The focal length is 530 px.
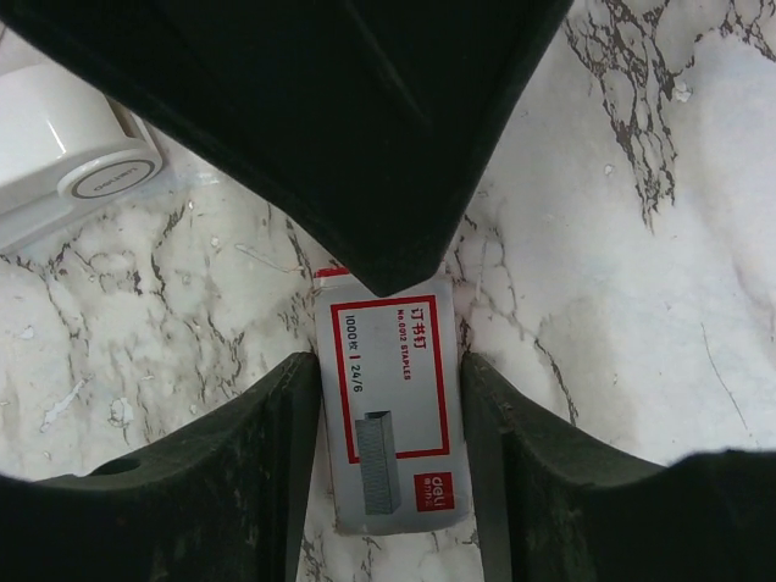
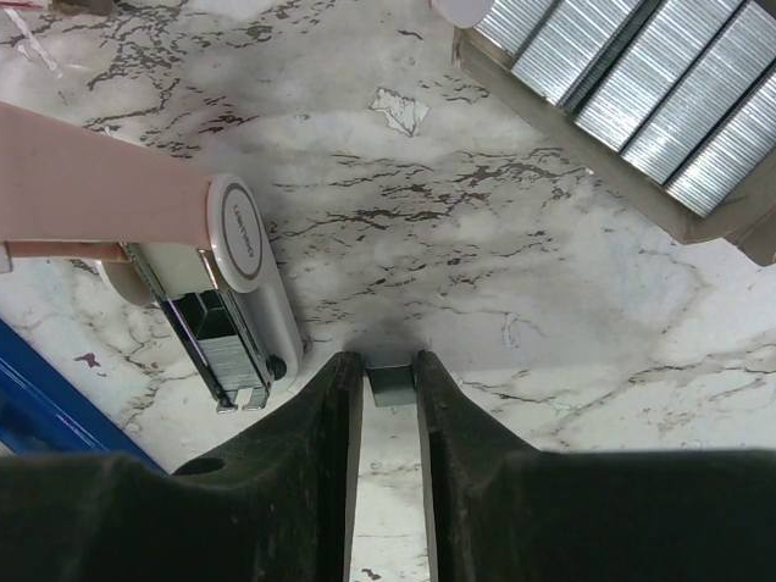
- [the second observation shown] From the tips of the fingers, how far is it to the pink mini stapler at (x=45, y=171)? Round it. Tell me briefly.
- Measured from the fingertips, the pink mini stapler at (x=45, y=171) is 0.10 metres away.
